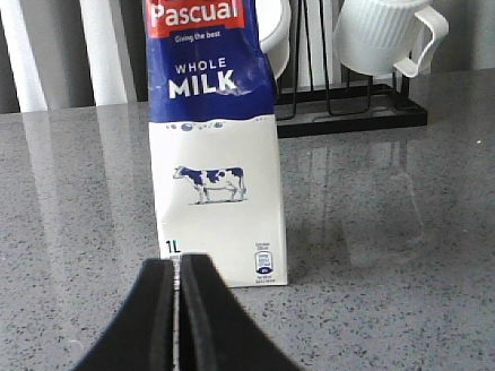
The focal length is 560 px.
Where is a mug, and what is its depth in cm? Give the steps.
Location: (385, 11)
Opposite edges: (345, 0), (446, 34)
Apparent span = √((446 - 345)² + (34 - 0)²) = 107 px
Real span ≈ 9.7 cm
Depth = focal length × real span / apparent span = 560 × 9.7 / 107 = 50.8 cm
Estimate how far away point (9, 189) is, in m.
0.520
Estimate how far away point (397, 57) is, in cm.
56.0
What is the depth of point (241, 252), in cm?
32.1
